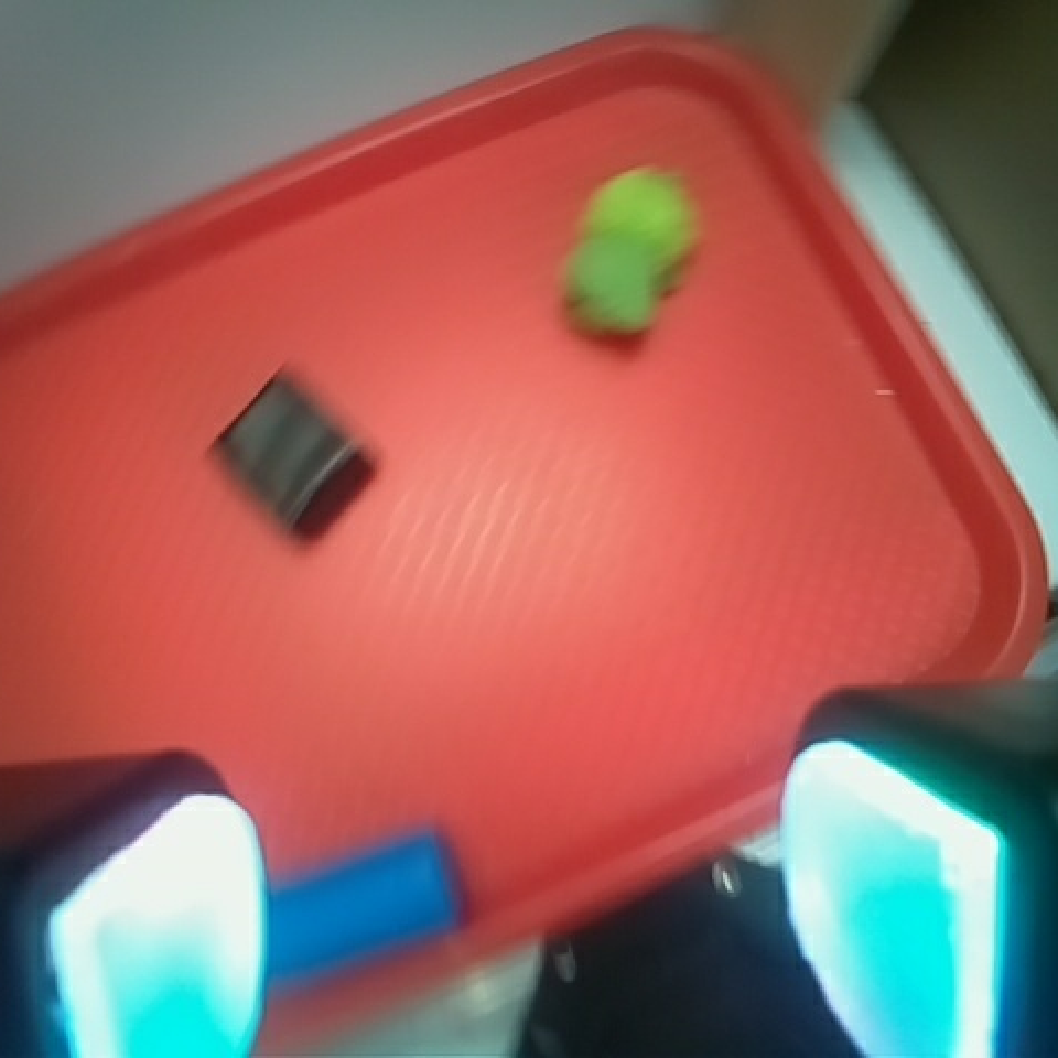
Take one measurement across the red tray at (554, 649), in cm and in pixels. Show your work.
True size: about 30.7 cm
Edges: (243, 182), (604, 904)
Size in the image = sqrt((604 - 243)^2 + (904 - 182)^2) = 807 px
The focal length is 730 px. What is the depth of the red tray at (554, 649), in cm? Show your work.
Distance from the camera = focal length * true size / size in the image = 730 * 30.7 / 807 = 27.8 cm
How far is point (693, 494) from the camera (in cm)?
27.8
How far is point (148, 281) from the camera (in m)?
0.29
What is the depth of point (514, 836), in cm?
25.6
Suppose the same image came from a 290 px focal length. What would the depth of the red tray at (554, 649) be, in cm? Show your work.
Distance from the camera = focal length * true size / size in the image = 290 * 30.7 / 807 = 11.0 cm
